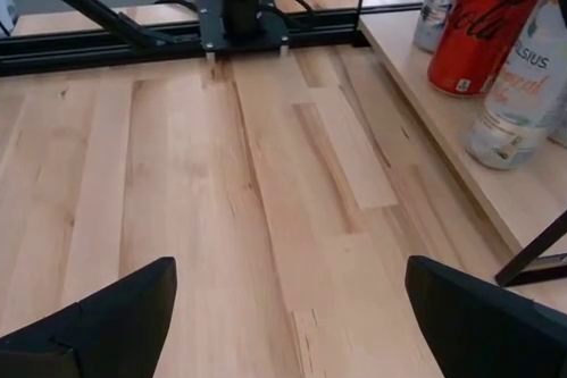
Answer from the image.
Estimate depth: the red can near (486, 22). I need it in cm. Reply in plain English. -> It's roughly 33.4 cm from the lens.
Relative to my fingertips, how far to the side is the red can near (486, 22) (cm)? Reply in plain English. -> Probably 19.8 cm to the right.
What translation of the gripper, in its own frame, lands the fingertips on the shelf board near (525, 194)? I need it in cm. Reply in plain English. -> It's 22.1 cm to the right, 4.7 cm down and 20.6 cm forward.
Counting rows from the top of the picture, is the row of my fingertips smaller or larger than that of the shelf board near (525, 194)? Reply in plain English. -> The row number is larger for the fingertips.
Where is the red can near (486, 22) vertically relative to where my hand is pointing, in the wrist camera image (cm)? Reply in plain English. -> 9.7 cm up relative to the gripper axis.
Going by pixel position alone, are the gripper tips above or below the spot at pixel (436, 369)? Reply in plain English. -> In the 2D image, the gripper tips are above the spot at pixel (436, 369).
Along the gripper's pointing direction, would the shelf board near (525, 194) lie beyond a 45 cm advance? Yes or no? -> No.
